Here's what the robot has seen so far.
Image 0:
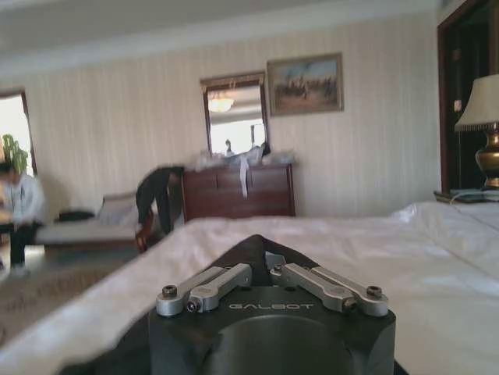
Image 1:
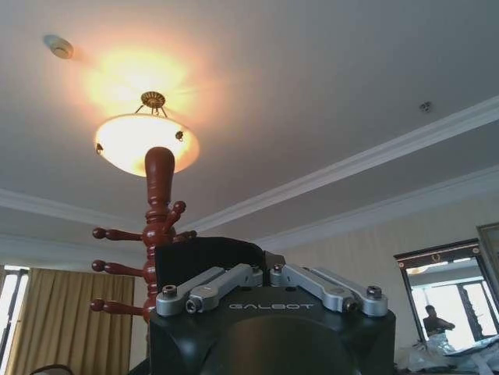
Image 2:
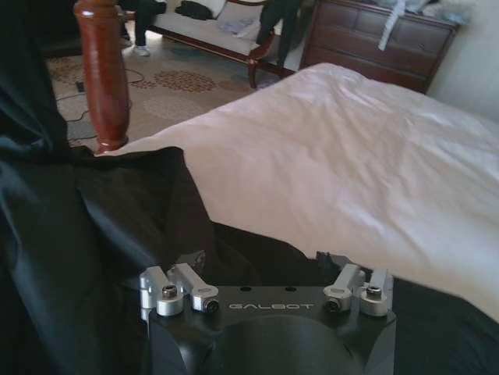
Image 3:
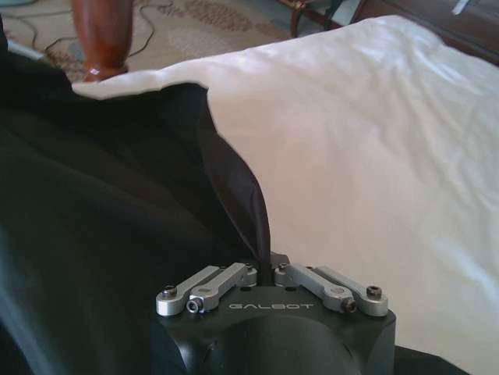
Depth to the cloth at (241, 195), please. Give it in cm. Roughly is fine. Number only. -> 24
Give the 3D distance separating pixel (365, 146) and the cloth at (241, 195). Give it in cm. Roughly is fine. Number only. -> 28
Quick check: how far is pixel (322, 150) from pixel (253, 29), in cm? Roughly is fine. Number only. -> 246
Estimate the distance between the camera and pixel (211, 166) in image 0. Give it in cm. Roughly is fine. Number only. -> 318
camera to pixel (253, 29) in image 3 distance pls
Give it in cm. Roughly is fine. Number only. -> 251
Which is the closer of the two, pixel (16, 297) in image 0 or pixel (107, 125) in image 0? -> pixel (16, 297) in image 0
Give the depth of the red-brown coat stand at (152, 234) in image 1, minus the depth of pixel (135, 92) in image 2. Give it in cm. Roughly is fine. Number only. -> -165
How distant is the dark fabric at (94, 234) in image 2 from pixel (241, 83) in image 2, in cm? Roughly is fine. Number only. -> 296
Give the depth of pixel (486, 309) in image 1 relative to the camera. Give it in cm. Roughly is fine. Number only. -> 261
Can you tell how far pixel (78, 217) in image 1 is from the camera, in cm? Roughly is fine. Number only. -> 320
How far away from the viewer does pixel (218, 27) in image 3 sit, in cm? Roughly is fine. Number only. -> 234
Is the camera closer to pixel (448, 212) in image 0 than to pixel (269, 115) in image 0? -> yes
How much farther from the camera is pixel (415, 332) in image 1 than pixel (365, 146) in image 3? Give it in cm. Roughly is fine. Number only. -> 245
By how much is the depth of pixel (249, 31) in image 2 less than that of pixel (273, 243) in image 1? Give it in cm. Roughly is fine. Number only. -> 135
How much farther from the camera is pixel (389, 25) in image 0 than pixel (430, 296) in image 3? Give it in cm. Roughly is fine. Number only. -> 287
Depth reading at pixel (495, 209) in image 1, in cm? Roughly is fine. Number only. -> 277
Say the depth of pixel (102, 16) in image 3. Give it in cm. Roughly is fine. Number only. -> 49
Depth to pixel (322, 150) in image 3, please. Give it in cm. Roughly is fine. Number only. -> 41
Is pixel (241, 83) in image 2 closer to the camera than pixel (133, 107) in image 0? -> yes
